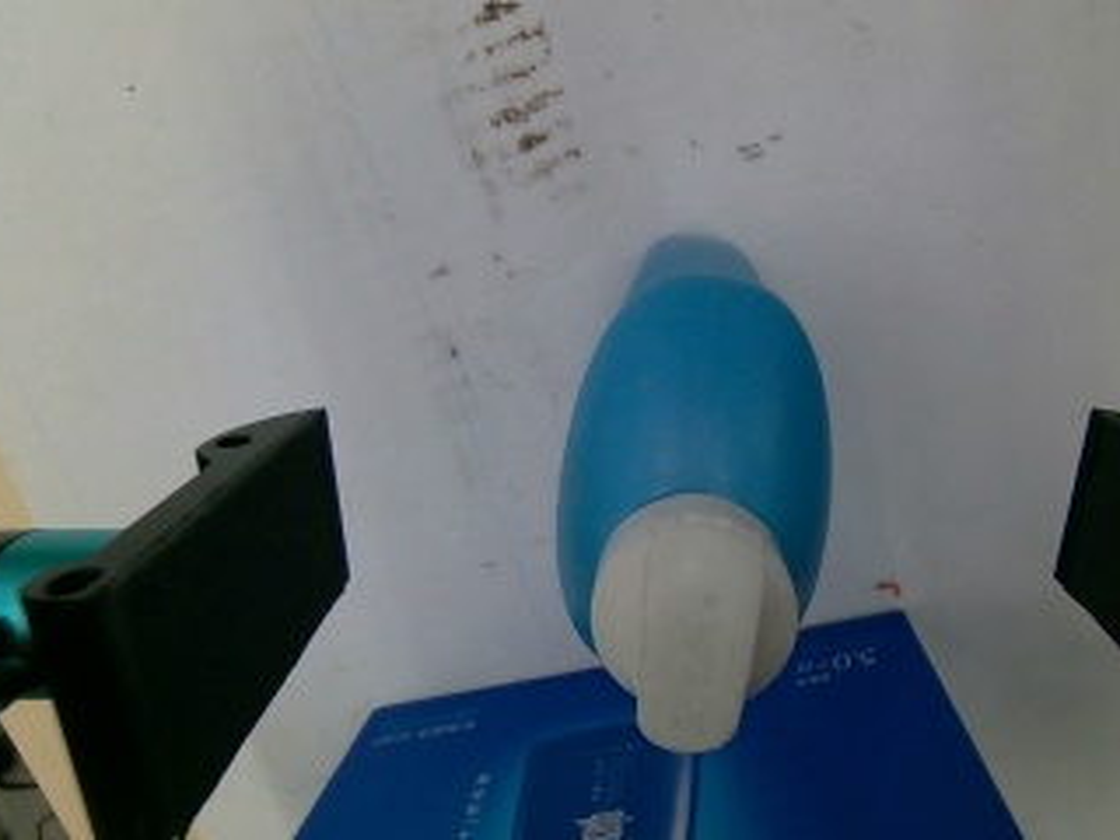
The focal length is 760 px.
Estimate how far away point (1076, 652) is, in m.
0.330
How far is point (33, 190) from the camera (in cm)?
28.7
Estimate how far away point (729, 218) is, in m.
0.282
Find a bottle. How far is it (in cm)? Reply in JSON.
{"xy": [691, 512], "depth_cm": 12.2}
